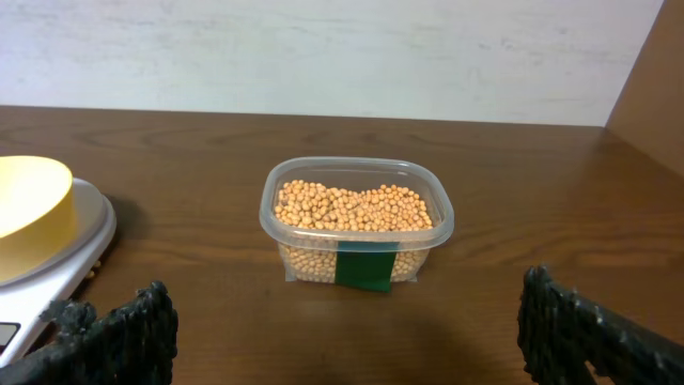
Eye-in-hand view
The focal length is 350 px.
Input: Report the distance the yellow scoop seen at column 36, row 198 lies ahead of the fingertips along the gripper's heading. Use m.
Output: 0.181
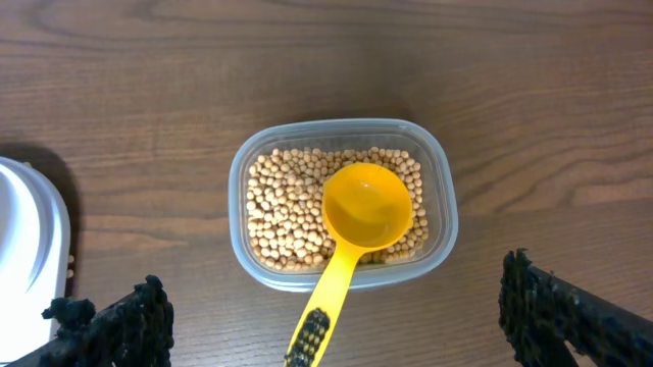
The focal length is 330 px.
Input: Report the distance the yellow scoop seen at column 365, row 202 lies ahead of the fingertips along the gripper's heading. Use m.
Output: 0.149
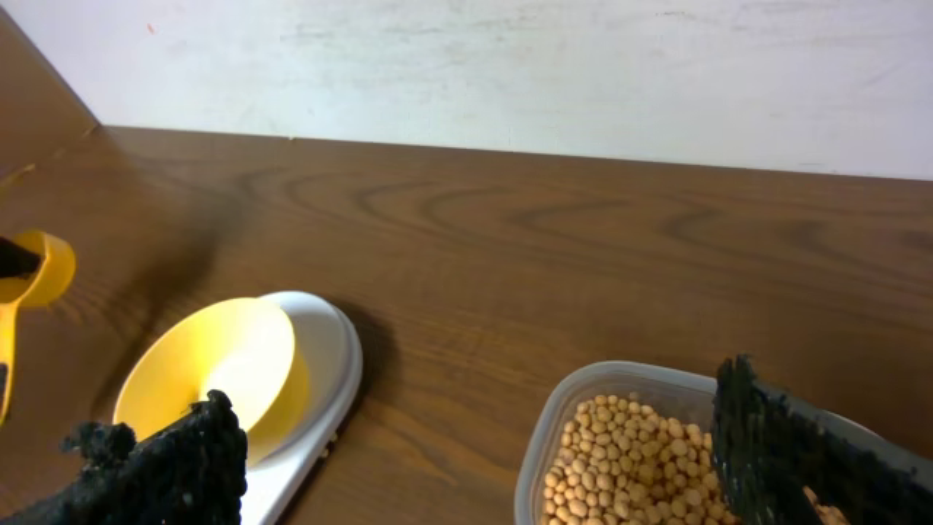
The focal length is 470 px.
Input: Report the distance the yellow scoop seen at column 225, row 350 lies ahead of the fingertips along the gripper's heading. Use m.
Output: 0.209
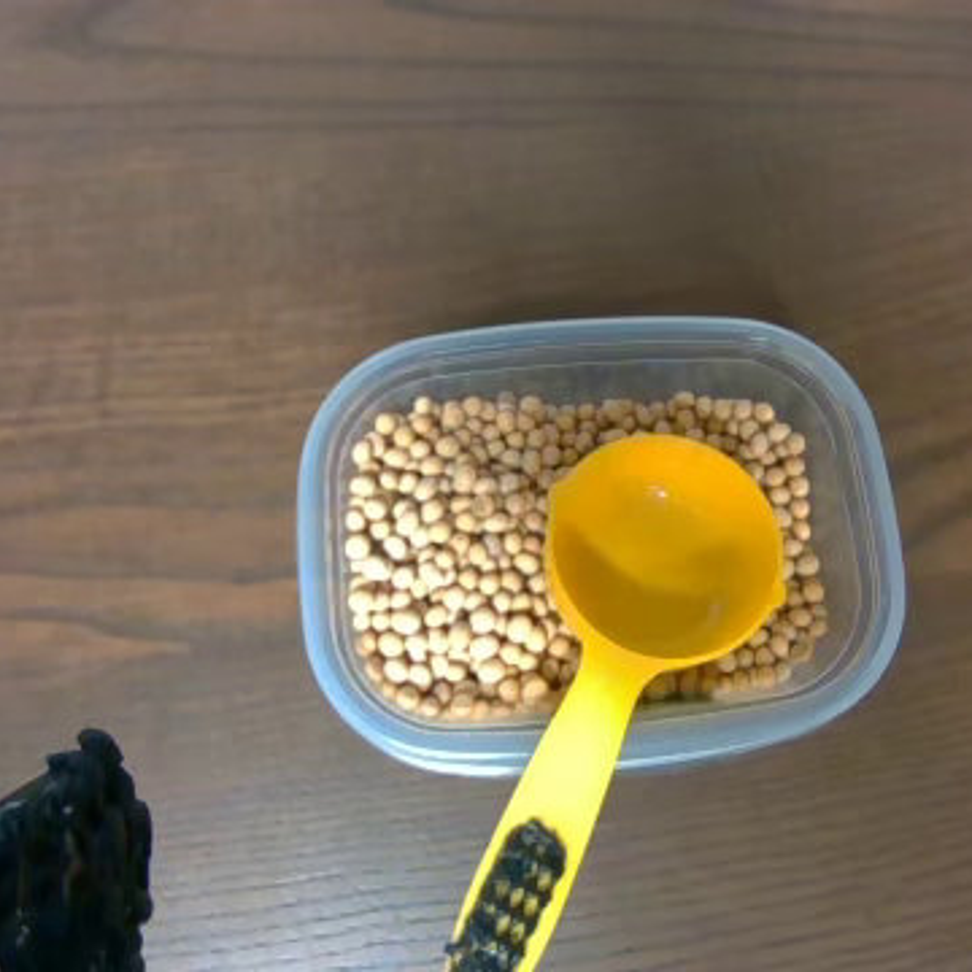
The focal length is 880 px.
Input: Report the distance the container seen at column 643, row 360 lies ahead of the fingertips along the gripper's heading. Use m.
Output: 0.177
